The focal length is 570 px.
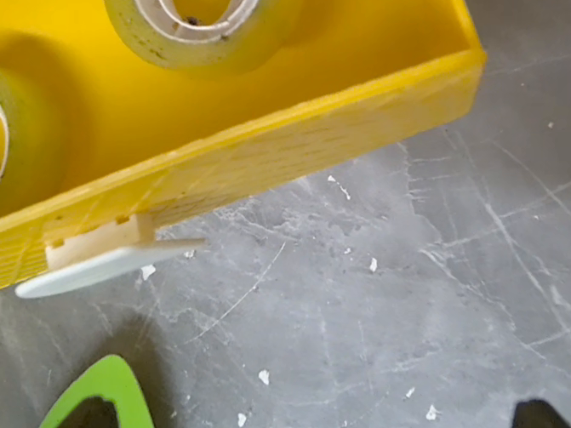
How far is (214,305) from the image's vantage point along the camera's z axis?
0.801 feet

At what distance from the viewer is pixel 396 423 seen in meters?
0.225

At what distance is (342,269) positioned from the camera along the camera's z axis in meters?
0.230

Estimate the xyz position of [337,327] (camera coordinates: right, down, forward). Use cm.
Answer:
(2.0, 3.8, 23.1)

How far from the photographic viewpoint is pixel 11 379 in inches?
10.58

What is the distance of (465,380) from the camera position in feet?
0.717

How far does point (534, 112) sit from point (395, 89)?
0.147 metres

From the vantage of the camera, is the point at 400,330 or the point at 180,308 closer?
the point at 400,330

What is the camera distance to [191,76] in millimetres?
158

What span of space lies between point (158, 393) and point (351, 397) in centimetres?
7.9

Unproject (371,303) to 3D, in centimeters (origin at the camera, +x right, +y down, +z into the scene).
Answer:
(3.3, 3.0, 22.7)

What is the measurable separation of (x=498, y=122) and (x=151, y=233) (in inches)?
5.65

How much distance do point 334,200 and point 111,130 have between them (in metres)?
0.095

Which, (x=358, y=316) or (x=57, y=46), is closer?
(x=57, y=46)

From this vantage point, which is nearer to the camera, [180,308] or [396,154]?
[396,154]

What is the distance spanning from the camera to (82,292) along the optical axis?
26.1cm

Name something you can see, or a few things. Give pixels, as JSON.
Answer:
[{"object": "pulled-out yellow plastic drawer", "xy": [220, 163]}]

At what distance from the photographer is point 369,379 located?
228mm
